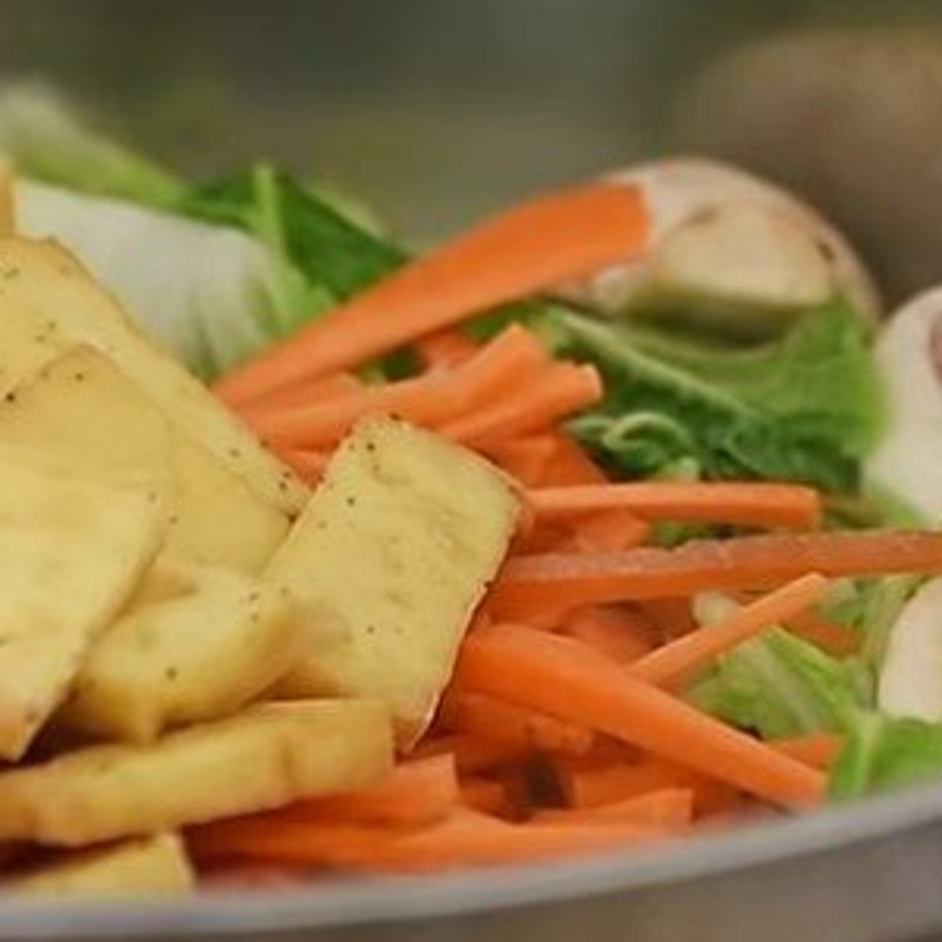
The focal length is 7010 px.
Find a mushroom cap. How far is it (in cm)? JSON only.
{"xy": [730, 252], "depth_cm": 80.4}
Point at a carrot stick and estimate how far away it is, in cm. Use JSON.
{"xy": [711, 566], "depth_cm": 74.3}
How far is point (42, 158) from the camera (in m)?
0.829
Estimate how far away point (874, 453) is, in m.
0.791
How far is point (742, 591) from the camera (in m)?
0.751
